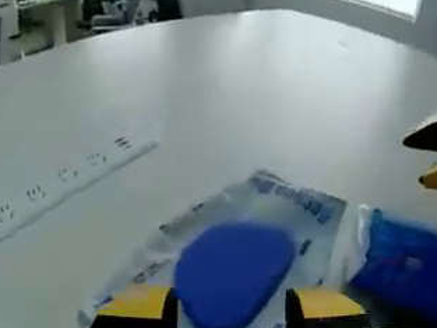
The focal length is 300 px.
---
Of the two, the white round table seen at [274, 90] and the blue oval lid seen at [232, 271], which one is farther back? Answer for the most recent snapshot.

The white round table.

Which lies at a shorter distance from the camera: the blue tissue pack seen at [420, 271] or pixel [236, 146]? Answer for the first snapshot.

The blue tissue pack seen at [420, 271].

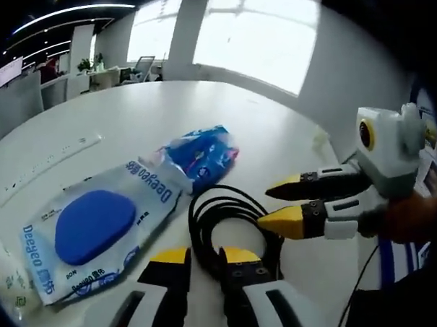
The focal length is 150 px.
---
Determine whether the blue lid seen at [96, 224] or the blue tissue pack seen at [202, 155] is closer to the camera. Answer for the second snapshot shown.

The blue lid.

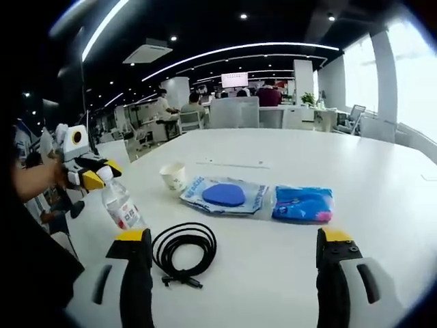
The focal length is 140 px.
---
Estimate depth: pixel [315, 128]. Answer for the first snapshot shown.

39.0 cm.

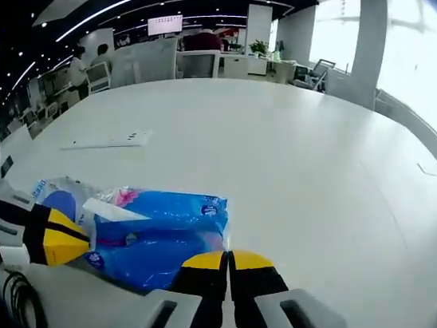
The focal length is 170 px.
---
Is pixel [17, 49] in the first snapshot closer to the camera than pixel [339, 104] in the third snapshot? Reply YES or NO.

YES.

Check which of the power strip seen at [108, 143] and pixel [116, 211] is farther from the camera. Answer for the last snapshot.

The power strip seen at [108, 143].

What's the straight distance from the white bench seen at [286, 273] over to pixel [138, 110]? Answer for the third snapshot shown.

647.5 cm.

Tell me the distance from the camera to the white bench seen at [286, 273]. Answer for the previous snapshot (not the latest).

17.4 cm.

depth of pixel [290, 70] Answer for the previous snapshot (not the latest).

454.9 cm.

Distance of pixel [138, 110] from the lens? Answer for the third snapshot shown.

472.1 cm.

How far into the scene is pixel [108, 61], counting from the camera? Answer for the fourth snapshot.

195.1 cm.

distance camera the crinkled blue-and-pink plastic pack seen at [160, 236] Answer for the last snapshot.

12.6 cm.

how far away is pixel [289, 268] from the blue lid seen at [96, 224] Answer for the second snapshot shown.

22.6 cm.

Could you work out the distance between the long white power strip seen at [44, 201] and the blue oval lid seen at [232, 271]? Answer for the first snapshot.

21.4 cm.

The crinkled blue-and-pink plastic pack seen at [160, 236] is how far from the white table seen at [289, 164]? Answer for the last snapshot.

22.6 cm.

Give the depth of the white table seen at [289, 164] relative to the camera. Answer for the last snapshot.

26.4 cm.

